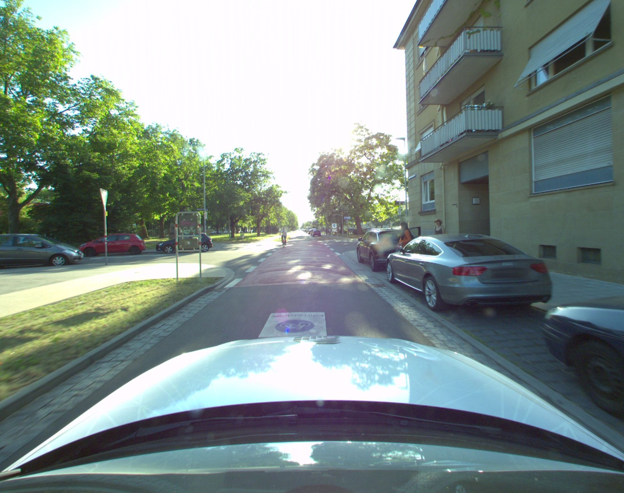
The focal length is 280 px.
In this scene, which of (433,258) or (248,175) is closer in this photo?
(433,258)

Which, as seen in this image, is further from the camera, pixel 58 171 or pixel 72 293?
pixel 58 171

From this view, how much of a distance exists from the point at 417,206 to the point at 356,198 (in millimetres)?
25276

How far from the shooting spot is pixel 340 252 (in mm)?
18723

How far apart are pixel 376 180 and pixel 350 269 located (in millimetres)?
28276

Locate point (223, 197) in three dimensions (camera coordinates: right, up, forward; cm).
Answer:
(-994, 553, 3165)

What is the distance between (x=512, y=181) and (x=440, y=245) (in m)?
6.58

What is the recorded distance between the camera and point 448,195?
14.0 metres

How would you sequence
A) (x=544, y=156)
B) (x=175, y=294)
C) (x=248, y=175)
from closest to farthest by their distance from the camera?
(x=175, y=294) → (x=544, y=156) → (x=248, y=175)

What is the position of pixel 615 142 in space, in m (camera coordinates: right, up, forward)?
(7.09, 2.39, 6.48)

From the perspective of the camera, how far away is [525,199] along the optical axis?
30.1ft

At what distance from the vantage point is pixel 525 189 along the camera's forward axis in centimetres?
917

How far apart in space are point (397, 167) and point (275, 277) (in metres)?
32.3

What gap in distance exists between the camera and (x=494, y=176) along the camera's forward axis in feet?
34.9

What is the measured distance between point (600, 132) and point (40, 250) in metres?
21.0

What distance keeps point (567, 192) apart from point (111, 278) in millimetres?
14036

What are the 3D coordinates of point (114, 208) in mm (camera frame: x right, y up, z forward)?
(-18060, 3469, 25802)

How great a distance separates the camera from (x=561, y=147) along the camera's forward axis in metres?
7.98

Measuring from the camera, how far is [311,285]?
806cm

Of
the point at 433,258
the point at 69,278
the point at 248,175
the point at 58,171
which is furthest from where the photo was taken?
the point at 248,175

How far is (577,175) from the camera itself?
24.7ft

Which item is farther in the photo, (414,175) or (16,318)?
(414,175)

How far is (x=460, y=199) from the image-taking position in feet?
43.1
